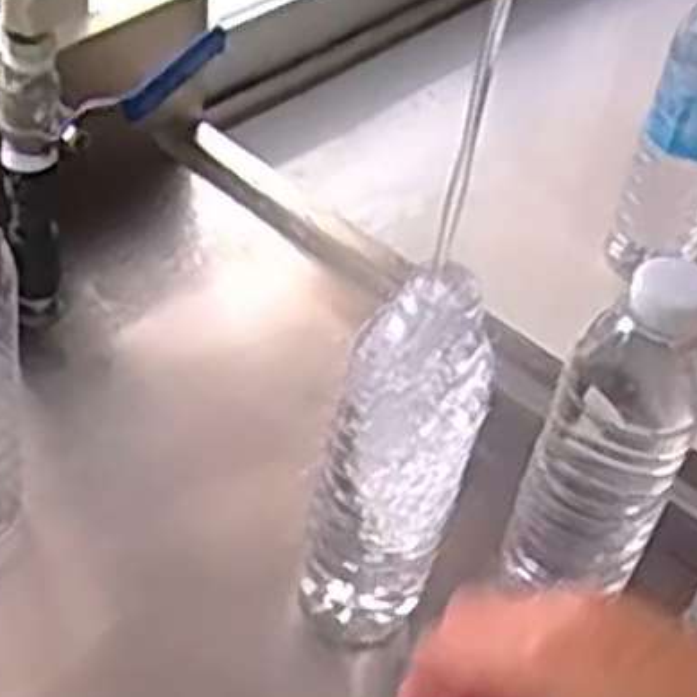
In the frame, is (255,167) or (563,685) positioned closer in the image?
(563,685)

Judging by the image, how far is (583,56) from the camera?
123.2 cm

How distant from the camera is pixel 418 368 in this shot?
0.525 meters

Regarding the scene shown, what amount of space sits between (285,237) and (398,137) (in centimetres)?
17.7

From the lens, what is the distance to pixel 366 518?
0.577 meters

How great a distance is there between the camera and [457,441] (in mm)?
560

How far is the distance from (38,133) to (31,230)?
76 millimetres

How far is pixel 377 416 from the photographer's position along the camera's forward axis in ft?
1.764

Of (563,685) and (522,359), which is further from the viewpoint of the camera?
(522,359)

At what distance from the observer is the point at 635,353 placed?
552 millimetres

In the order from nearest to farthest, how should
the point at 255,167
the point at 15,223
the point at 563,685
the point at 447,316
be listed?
the point at 563,685 → the point at 447,316 → the point at 15,223 → the point at 255,167

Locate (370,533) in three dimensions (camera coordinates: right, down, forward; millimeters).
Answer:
(10, 81, 583)

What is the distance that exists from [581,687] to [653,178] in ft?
1.736

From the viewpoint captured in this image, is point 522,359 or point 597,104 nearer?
point 522,359

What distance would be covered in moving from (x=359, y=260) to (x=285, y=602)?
0.263 meters

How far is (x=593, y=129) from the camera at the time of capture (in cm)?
124.1

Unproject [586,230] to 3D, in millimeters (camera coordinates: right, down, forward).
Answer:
(166, -81, 969)

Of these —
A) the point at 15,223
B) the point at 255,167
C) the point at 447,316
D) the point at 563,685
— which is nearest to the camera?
the point at 563,685

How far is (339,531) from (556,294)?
408 mm

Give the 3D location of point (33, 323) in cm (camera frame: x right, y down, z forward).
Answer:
(-17.9, -1.5, 75.8)

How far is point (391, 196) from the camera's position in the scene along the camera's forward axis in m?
0.973

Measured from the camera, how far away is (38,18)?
2.100 feet

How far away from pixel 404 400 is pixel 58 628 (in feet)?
0.882
